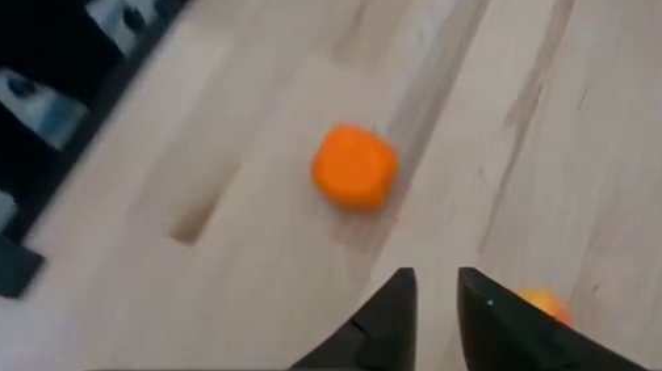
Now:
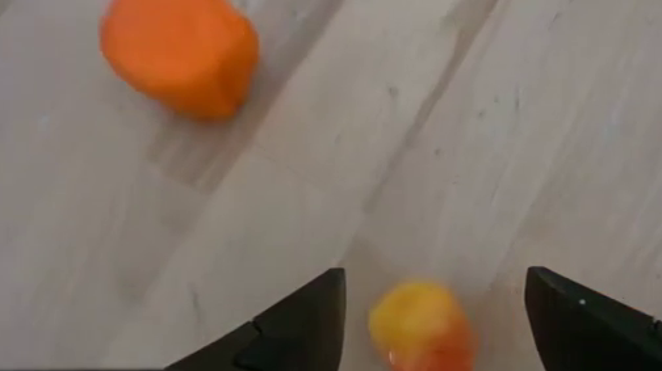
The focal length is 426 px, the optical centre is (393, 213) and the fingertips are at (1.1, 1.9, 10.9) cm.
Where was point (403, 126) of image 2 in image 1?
[492, 192]
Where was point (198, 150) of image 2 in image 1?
[364, 231]
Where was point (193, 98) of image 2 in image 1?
[369, 200]
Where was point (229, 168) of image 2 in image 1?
[385, 239]
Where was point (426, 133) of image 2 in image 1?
[508, 194]
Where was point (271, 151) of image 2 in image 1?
[410, 223]
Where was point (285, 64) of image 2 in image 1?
[409, 166]
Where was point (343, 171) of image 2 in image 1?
[458, 228]
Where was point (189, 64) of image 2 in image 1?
[366, 181]
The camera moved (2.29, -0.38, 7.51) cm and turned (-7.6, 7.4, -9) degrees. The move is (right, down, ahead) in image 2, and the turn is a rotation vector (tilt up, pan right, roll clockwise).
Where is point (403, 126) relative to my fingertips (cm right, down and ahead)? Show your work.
Same point in image 1: (492, 192)
Lens distortion: small
Without the rotation = (492, 192) rotated by (7.6, -7.4, 9) degrees = (443, 147)
Parallax in x = 443 - 403 = 40 px
Pixels from centre = 443 - 393 = 50 px
Depth = (focal length × move right - pixels from centre × move ahead) / parallax = (426 × 2.29 - 50 × 7.51) / 40 = (975.54 - 375.5) / 40 = 600.04 / 40 = 15.0 cm
Right of the camera = (x - centre x) × depth / focal length = (403 - 393) × 15.0 / 426 = 0.4 cm
Down from the camera = (y - centre y) × depth / focal length = (126 - 213) × 15.0 / 426 = -3.1 cm
Offset = (right, down, depth) - fingertips = (0.4, -3.1, 15.0) - (1.1, 1.9, 10.9) = (-0.7, -5.0, 4.1) cm
Between the fingers? no
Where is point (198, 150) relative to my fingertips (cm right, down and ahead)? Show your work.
Same point in image 1: (364, 231)
Lens distortion: small
Without the rotation = (364, 231) rotated by (7.6, -7.4, 9) degrees = (310, 165)
Parallax in x = 310 - 198 = 112 px
Pixels from centre = 310 - 393 = -83 px
Depth = (focal length × move right - pixels from centre × move ahead) / parallax = (426 × 2.29 - (-83) × 7.51) / 112 = (975.54 - (-623.33)) / 112 = 1598.87 / 112 = 14.3 cm
Right of the camera = (x - centre x) × depth / focal length = (198 - 393) × 14.3 / 426 = -6.5 cm
Down from the camera = (y - centre y) × depth / focal length = (150 - 213) × 14.3 / 426 = -2.1 cm
Offset = (right, down, depth) - fingertips = (-6.5, -2.1, 14.3) - (1.1, 1.9, 10.9) = (-7.6, -4.0, 3.4) cm
Between the fingers? no
